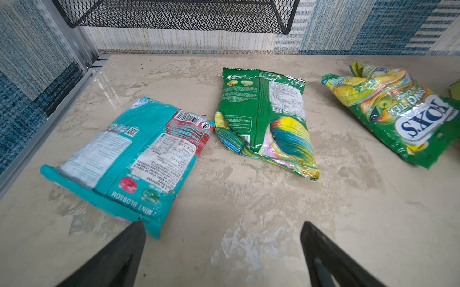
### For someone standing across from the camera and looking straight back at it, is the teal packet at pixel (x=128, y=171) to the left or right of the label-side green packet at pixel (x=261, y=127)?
Right

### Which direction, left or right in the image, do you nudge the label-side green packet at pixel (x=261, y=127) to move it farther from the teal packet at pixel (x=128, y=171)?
Right

